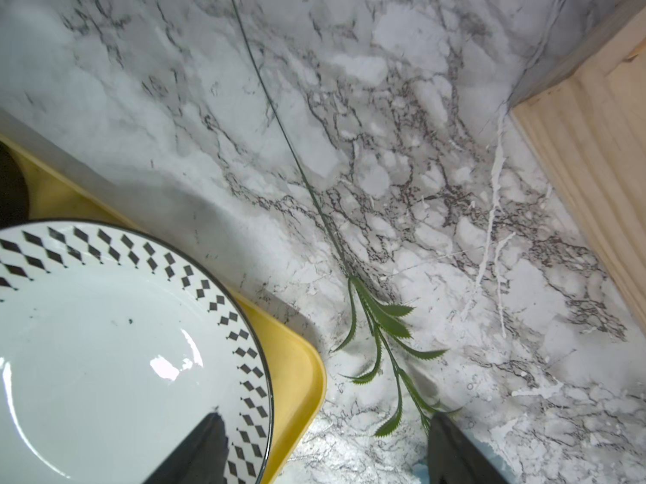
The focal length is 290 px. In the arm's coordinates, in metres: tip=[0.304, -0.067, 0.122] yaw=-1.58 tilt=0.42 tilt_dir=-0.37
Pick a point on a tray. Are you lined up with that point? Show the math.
Tray: pixel (297, 366)
Spot straight below the gripper: (296, 324)
Error right in the picture ≈ 0.000 m
Error up in the picture ≈ -0.027 m
Picture right, in the arm's axes = (cos(yaw), sin(yaw)) = (cos(-1.58), sin(-1.58)) = (-0.009, -1.000)
Picture up, in the arm's axes = (-sin(yaw), cos(yaw)) = (1.000, -0.009)
Move = error right × picture right + error up × picture up = 0.000 × (-0.009, -1.000) + (-0.027) × (1.000, -0.009) = (-0.027, 0.000) m
Target = tip + move = (0.304, -0.067) + (-0.027, 0.000) = (0.277, -0.067) m
Length of the move = √((-0.027)² + 0.000²) = 0.027 m
Lined up (within 0.02 m)? 0.027 ≥ 0.02, so no
